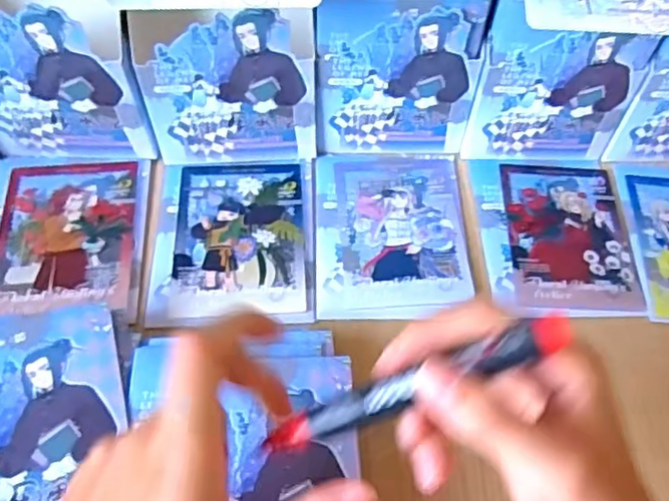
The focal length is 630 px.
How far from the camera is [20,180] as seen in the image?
0.481m

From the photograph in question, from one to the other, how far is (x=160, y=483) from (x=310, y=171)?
305 millimetres

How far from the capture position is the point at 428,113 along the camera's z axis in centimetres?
46.8

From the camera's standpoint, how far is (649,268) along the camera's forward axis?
44.7 cm

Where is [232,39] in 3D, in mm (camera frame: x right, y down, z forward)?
(-64, -133, 402)

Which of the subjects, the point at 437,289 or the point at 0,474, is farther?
the point at 437,289

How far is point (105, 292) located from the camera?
16.98 inches

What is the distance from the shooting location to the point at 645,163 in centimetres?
50.2

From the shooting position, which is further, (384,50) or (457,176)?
(457,176)

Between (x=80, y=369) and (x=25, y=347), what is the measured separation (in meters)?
0.037

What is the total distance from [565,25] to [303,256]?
0.736ft

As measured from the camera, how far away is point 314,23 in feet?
1.324

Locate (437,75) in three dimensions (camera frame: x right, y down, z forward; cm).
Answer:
(7.2, -12.2, 43.8)

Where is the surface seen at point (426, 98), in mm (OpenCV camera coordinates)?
(68, -111, 458)

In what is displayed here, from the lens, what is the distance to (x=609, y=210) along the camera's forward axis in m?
0.474

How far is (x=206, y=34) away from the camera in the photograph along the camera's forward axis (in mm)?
398

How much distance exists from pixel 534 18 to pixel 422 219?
0.167 metres

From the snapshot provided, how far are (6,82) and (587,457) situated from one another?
411 mm

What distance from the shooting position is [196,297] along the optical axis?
1.412ft

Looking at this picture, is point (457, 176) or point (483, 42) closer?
point (483, 42)

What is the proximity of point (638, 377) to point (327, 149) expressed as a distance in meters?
0.281

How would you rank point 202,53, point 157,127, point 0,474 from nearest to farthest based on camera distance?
point 0,474 < point 202,53 < point 157,127

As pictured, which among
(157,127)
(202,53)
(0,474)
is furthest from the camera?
(157,127)
